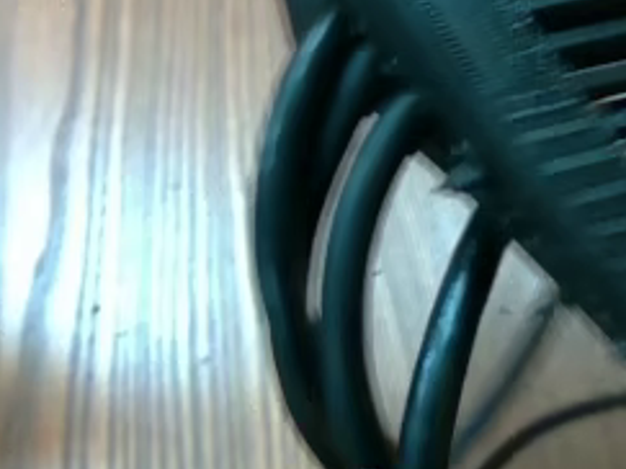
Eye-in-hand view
**Ranking the point at (542, 328) and the point at (212, 168) by distance from the camera, which comes out farther? Reply in plain English.**
The point at (212, 168) is the farther one.

**If you measured straight from the point at (243, 9) to the point at (212, 168) with a ruler, what would you get? Reply in plain English.**
Close to 96 mm.

**Depth-wise, the point at (11, 315) or the point at (302, 248): which comes first? Reply in plain English.**
The point at (302, 248) is closer to the camera.

